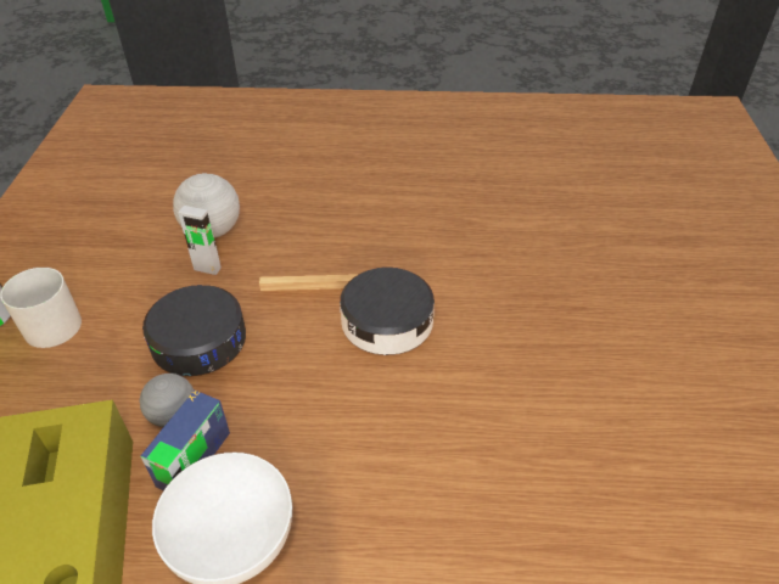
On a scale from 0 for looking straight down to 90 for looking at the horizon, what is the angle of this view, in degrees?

45 deg

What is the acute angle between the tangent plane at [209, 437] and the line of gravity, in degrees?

0 deg

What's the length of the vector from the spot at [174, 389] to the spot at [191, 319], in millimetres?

80 mm

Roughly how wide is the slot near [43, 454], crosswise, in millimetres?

20 mm

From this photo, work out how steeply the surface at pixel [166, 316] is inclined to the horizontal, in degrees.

0 deg

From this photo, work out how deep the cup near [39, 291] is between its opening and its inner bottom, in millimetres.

44 mm

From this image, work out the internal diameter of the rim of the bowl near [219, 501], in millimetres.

91 mm

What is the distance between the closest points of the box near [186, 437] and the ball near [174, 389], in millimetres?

7 mm

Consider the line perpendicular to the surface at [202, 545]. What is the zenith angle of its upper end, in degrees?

0 deg

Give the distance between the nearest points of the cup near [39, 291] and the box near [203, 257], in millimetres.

113 mm

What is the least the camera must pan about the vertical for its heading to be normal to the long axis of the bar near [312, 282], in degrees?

2 deg

